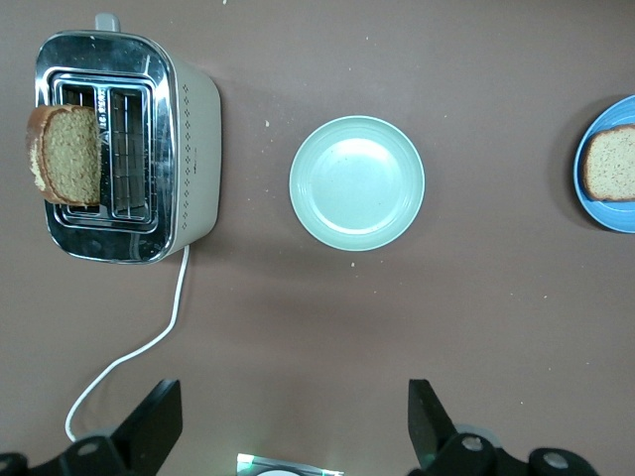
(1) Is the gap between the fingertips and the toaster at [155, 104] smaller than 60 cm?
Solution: Yep
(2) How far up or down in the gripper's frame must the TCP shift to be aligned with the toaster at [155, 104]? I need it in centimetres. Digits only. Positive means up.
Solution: 19
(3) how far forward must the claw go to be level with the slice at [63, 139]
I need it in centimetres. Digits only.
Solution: 24
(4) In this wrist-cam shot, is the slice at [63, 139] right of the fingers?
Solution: Nope
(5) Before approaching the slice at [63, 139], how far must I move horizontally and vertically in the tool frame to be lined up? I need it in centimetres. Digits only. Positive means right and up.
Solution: [-26, 15]
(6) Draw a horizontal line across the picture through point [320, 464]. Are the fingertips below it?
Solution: Nope
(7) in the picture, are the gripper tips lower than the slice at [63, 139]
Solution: Yep
